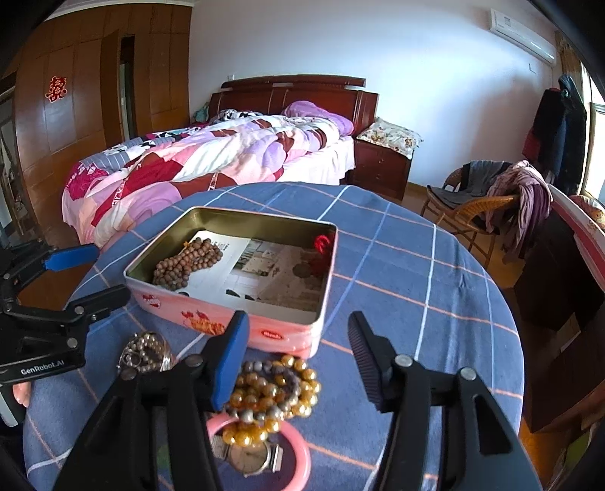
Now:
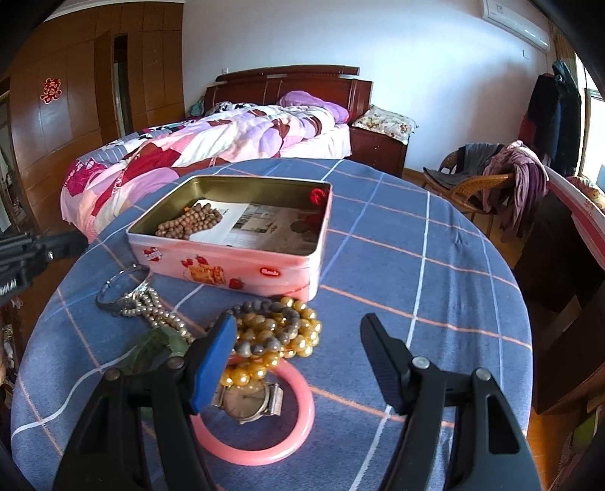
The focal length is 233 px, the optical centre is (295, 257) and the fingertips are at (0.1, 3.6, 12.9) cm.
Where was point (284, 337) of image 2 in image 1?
[285, 405]
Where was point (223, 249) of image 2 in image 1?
[224, 307]
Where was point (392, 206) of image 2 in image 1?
[398, 245]
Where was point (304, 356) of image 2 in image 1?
[303, 417]
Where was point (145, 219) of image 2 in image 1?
[143, 257]
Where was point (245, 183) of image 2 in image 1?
[246, 217]
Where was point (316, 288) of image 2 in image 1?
[317, 346]
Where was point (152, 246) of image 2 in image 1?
[150, 293]
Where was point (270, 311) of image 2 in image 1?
[271, 373]
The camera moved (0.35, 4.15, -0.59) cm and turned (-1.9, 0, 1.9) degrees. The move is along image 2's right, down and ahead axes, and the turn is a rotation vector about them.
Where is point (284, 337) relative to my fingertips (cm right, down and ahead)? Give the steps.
Same point in image 1: (285, 405)
Lens distortion: too large to triangulate
Estimated depth ≈ 13.1 cm
Right of the camera ≈ -0.6 cm
Down from the camera ≈ 4.7 cm
From the fingertips = (right, down, depth) - fingertips = (-0.6, 4.7, 13.1) - (0.1, 3.6, 12.9) = (-0.7, 1.1, 0.2) cm
If I closed now, would that point be between the fingertips? maybe
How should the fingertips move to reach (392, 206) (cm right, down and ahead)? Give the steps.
Same point in image 1: (398, 245)
Lens distortion: too large to triangulate
Estimated depth ≈ 31.2 cm
Right of the camera ≈ 14.2 cm
Down from the camera ≈ -7.4 cm
From the fingertips = (right, down, depth) - fingertips = (14.2, -7.4, 31.2) - (0.1, 3.6, 12.9) = (14.1, -11.0, 18.3) cm
If I closed now, would that point be between the fingertips? no
